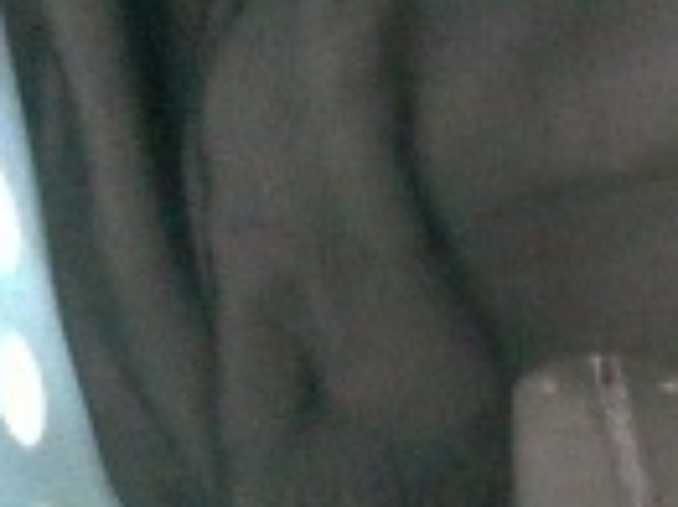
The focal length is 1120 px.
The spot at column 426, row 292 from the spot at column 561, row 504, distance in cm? 6.7 cm
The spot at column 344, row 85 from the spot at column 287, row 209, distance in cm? 1.9 cm
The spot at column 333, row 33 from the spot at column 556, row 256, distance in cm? 3.9 cm
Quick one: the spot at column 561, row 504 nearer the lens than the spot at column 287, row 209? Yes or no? Yes
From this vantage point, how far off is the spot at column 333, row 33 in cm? 13.8 cm
